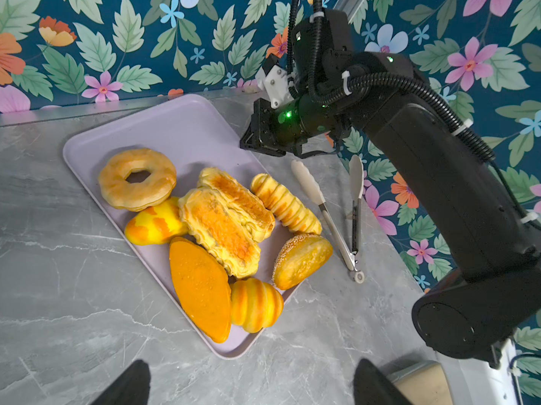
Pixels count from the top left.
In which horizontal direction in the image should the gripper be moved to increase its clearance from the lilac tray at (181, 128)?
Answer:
Right
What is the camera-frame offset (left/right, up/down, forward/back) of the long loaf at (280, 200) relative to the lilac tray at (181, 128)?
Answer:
Right: 6.8 in, down: 5.1 in, back: 2.0 in
